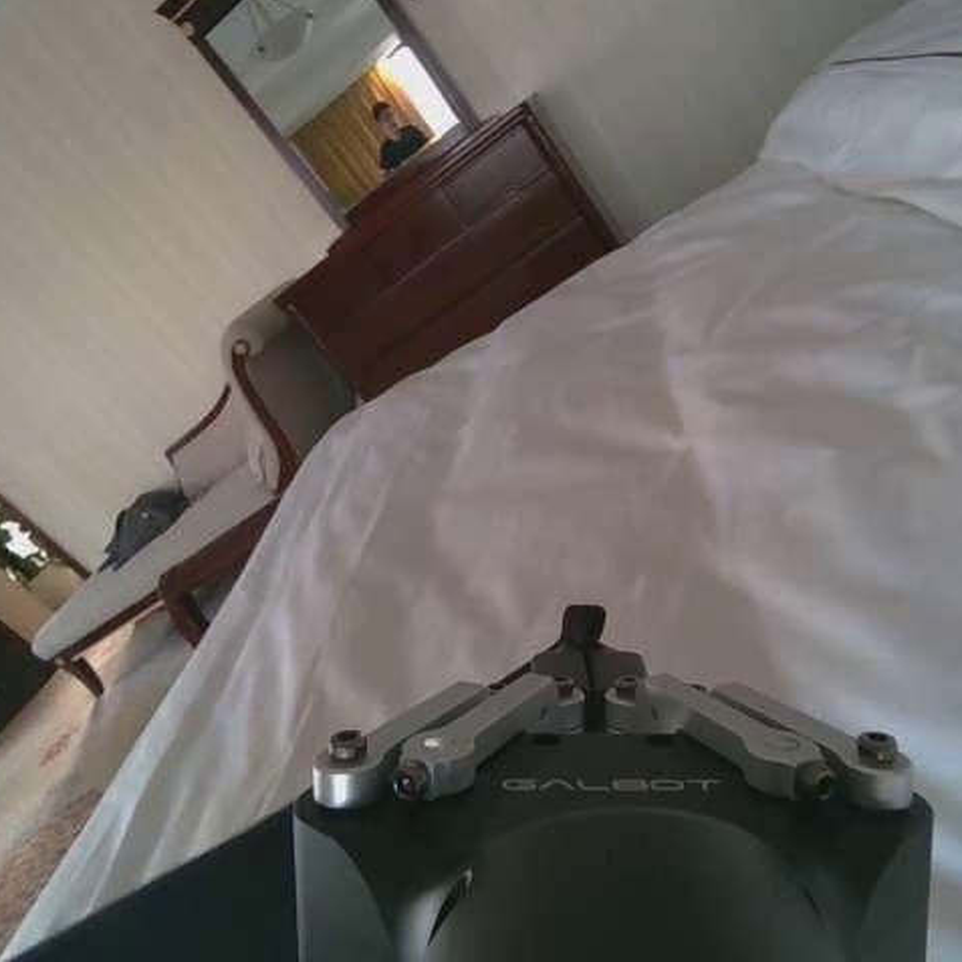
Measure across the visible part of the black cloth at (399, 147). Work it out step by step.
True span ≈ 19.8 cm
Edges: (380, 162), (420, 132)
Span in pixels = √((420 - 380)² + (162 - 132)²) = 50 px
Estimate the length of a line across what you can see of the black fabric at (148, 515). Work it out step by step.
True span ≈ 42.9 cm
Edges: (107, 553), (178, 490)
Span in pixels = √((178 - 107)² + (553 - 490)²) = 95 px
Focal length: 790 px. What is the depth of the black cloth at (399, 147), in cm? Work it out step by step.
Depth = focal length × true span / span in pixels = 790 × 19.8 / 50 = 312.8 cm
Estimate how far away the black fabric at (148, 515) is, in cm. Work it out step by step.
Depth = focal length × true span / span in pixels = 790 × 42.9 / 95 = 356.7 cm
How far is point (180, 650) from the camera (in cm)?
331.7
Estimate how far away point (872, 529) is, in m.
0.43
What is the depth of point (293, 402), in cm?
301.4
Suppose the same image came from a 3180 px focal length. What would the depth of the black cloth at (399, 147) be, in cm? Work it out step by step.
Depth = focal length × true span / span in pixels = 3180 × 19.8 / 50 = 1259.3 cm
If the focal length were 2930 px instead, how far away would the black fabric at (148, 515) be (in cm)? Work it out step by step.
Depth = focal length × true span / span in pixels = 2930 × 42.9 / 95 = 1323.1 cm
